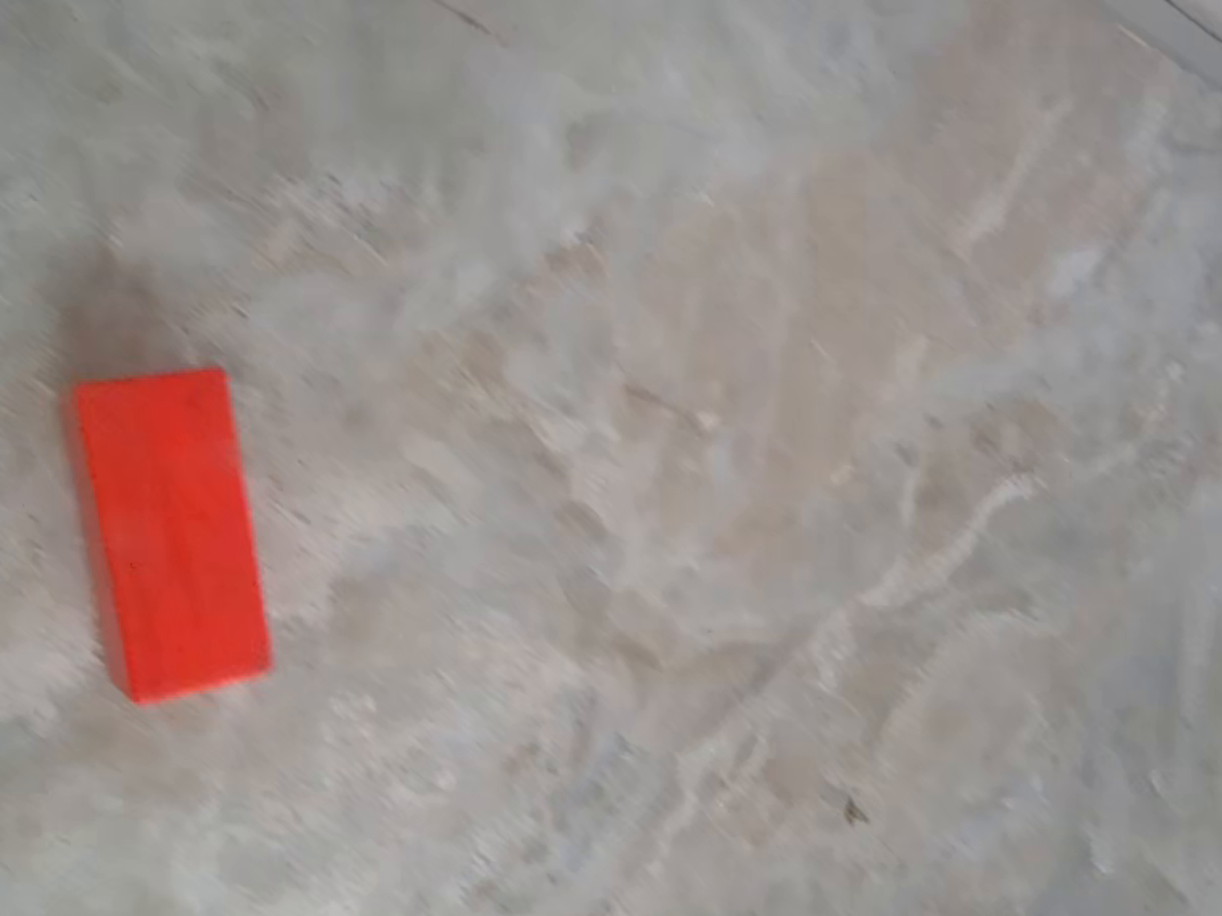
How wide do my fingers need to spread to hold the red block at x=158, y=432? A rough figure will do. Reply in plain English. Maybe 3 cm.
